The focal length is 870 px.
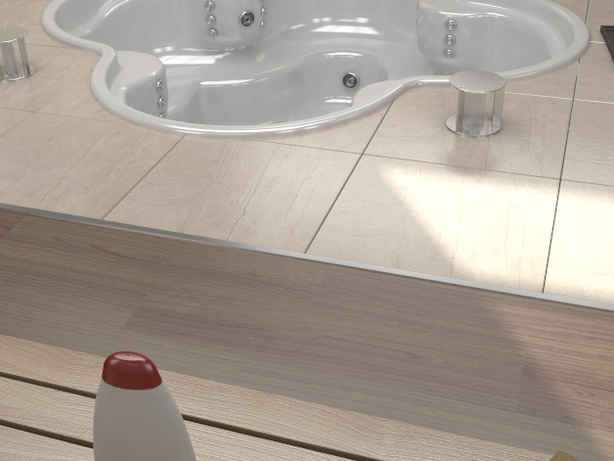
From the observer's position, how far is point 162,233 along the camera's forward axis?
195cm

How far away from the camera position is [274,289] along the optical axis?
1772 mm

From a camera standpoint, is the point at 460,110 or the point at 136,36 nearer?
the point at 460,110

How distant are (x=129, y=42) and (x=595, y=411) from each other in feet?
9.27

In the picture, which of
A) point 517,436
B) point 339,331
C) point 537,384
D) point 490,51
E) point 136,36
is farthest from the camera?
point 136,36

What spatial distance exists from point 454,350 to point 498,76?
1014 mm

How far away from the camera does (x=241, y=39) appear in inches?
148

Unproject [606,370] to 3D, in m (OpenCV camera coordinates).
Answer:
(0.53, 0.25, 1.55)

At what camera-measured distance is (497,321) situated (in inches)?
65.8

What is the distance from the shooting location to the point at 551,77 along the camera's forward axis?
2.67 m

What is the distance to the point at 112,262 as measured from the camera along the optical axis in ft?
6.11

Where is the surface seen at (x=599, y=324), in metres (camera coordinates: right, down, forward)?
(0.55, 0.18, 1.66)

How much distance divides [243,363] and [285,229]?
46cm

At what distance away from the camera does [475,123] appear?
2345 millimetres

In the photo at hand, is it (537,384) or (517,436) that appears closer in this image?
(517,436)

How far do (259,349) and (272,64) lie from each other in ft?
8.10

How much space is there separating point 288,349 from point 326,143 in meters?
0.85

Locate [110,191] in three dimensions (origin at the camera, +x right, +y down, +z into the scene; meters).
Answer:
(-0.48, -0.10, 2.13)

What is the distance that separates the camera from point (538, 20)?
326 centimetres

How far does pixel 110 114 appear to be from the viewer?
8.26 ft

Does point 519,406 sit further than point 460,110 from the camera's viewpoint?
No

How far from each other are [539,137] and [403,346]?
96 cm

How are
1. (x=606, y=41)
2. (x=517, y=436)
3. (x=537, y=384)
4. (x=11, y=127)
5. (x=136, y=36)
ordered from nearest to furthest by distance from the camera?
1. (x=517, y=436)
2. (x=537, y=384)
3. (x=11, y=127)
4. (x=606, y=41)
5. (x=136, y=36)
